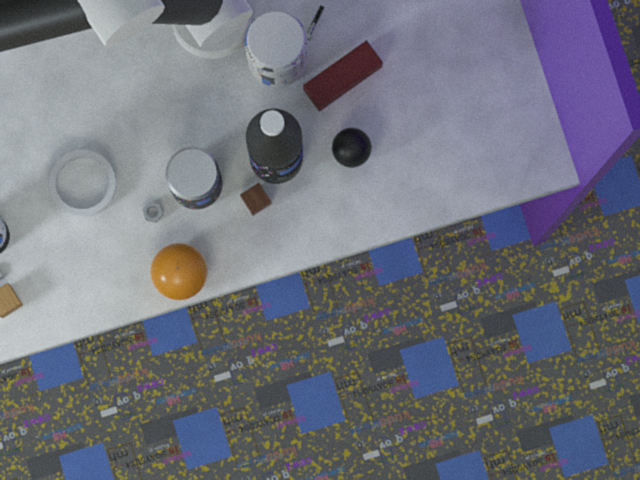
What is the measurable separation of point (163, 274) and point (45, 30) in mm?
461

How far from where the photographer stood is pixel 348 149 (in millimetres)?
3101

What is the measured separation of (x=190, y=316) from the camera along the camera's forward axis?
12.625ft

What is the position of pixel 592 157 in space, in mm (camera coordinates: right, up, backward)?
(365, 111, -2982)

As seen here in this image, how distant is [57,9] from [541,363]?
55.57 inches

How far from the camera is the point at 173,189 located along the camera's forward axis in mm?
3041

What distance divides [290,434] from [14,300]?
2.806 ft

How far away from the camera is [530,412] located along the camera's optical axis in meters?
3.830

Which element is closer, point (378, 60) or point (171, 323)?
point (378, 60)

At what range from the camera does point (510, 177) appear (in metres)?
3.153

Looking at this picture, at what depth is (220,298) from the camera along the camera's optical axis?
385.2 cm

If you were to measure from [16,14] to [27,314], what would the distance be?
542 millimetres

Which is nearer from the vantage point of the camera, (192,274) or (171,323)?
(192,274)

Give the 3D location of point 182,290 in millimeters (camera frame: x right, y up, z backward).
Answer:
(-190, -70, -3071)

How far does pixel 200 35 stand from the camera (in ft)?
9.947

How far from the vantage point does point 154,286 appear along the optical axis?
3.092m
